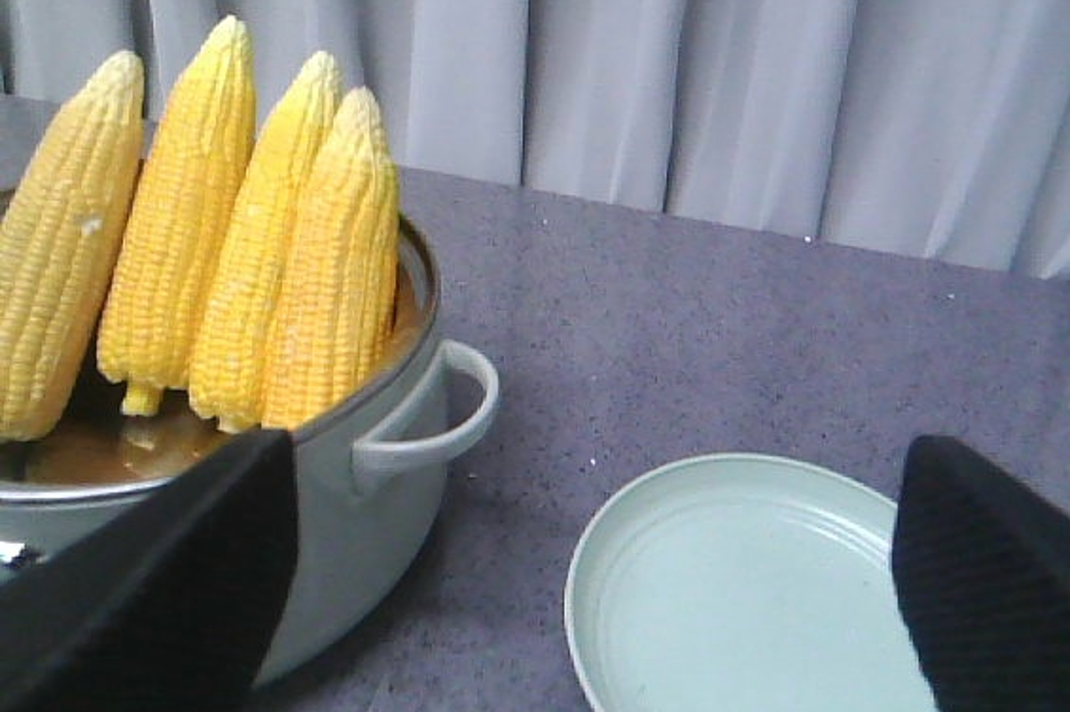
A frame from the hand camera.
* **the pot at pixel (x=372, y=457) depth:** 345 mm
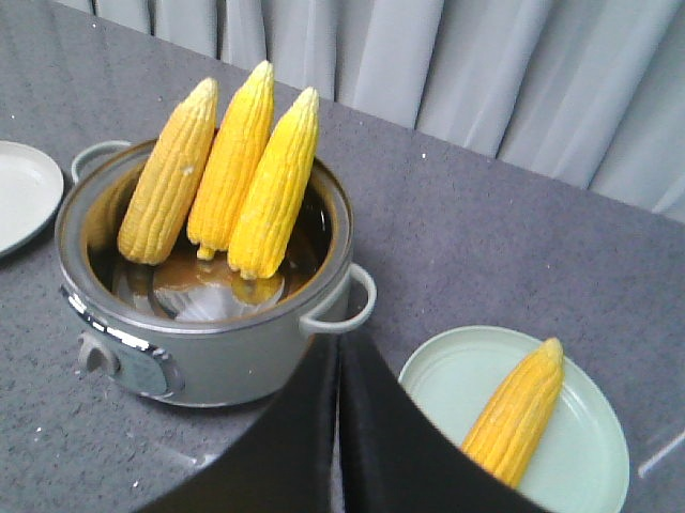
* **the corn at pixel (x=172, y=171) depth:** 465 mm
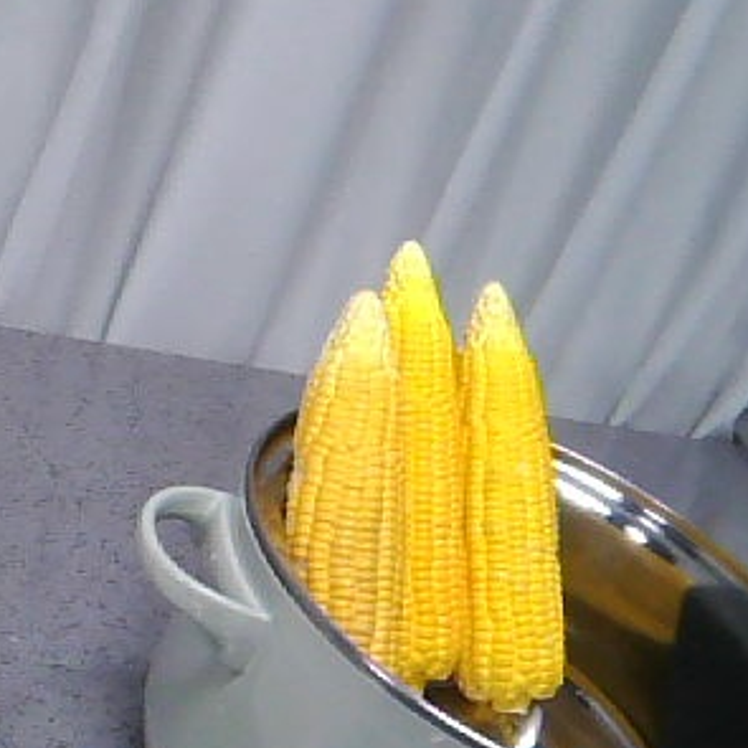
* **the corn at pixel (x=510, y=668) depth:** 494 mm
